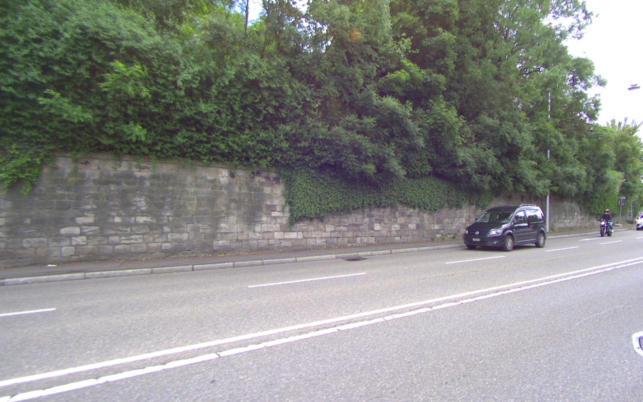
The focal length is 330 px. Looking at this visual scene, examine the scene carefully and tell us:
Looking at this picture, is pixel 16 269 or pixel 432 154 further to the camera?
pixel 432 154

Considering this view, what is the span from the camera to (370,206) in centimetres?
1433

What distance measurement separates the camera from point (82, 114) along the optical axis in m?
8.77

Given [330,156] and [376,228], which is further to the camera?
[376,228]

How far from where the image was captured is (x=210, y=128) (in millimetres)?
10885

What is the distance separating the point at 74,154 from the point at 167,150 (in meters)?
2.28

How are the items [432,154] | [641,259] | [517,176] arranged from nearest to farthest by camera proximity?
[641,259] → [432,154] → [517,176]

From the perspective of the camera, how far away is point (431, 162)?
652 inches

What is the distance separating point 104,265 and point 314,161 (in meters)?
7.56

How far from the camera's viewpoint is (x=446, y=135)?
49.8ft

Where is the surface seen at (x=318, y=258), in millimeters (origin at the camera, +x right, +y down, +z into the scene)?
(-97, 1779, 10757)

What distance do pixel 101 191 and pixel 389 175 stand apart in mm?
10627

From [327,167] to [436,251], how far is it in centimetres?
508

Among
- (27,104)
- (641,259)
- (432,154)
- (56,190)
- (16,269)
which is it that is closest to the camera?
(16,269)

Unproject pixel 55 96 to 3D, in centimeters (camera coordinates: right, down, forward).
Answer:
(-684, -259, 869)

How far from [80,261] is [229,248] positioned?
158 inches

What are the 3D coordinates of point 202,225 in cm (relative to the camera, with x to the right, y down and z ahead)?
(-382, 74, 1078)

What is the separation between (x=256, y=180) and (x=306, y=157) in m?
2.10

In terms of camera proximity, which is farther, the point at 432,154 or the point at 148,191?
the point at 432,154

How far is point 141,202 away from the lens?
32.9 ft

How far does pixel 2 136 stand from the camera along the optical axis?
8432 millimetres

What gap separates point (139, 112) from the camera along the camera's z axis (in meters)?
10.0

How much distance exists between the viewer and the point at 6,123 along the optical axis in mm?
8439
